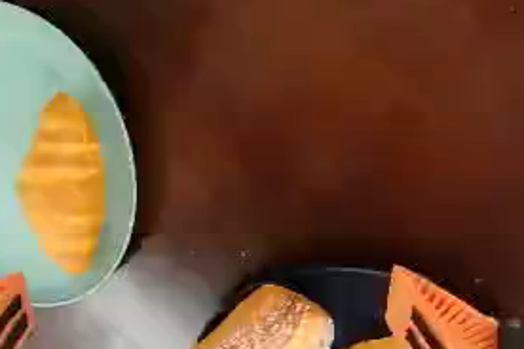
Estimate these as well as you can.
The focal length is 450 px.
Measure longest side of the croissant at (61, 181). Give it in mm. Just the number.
132

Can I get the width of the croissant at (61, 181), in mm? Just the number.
63

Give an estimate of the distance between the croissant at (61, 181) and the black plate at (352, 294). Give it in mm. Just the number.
217

